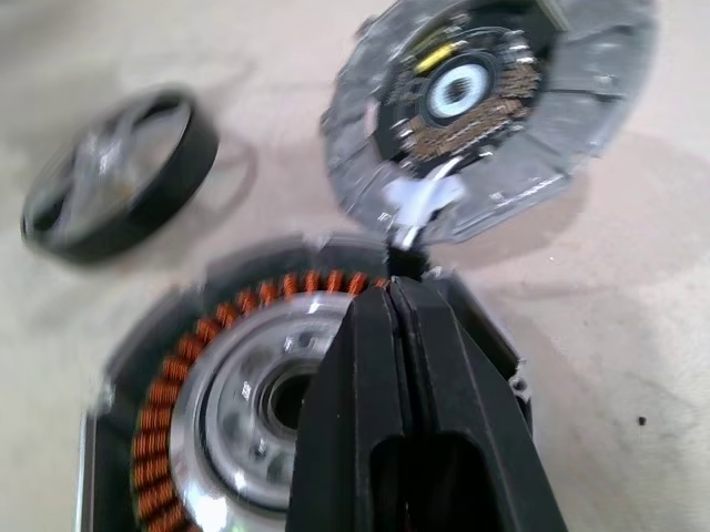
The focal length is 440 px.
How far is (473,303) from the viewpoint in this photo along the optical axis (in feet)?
0.325

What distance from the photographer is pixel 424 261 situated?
0.367 ft

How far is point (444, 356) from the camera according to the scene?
6.6cm

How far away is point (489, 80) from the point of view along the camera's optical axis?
11.6 cm

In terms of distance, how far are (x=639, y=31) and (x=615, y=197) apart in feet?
0.240

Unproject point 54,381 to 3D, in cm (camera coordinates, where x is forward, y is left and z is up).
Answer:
(13.1, 9.0, -3.6)

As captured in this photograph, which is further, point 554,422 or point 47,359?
point 47,359

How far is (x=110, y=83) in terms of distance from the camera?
10.54 inches

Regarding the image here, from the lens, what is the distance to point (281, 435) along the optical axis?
0.097 meters

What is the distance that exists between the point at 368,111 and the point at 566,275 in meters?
0.080

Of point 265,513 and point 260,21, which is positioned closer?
point 265,513

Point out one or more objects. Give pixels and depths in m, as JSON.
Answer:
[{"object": "spoked rotor", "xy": [117, 178], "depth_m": 0.156}]

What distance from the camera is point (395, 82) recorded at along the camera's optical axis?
0.445 feet

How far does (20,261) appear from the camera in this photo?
170 mm

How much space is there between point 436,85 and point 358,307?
77 millimetres

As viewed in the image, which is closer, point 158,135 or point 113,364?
point 113,364

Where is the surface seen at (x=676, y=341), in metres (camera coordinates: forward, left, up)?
(0.117, -0.088, -0.021)

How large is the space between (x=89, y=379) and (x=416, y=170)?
0.115 metres
